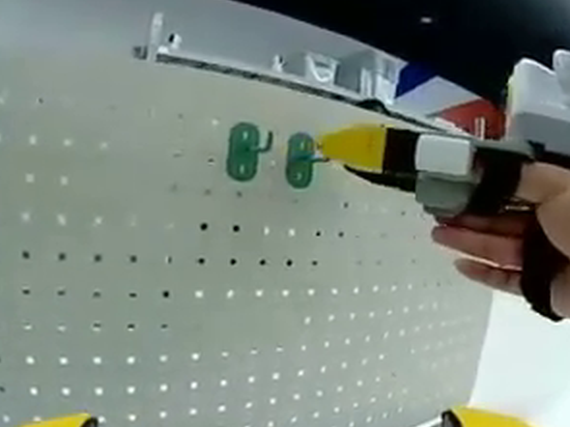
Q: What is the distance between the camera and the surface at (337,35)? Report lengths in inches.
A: Maybe 131.8 inches.
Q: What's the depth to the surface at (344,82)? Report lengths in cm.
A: About 285.6 centimetres.
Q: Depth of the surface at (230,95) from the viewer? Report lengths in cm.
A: Looks like 29.8 centimetres.
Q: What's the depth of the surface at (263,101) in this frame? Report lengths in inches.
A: Approximately 12.3 inches.
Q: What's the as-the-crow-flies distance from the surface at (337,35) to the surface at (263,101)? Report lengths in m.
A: Roughly 3.410 metres.
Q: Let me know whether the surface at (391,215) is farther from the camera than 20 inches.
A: No.
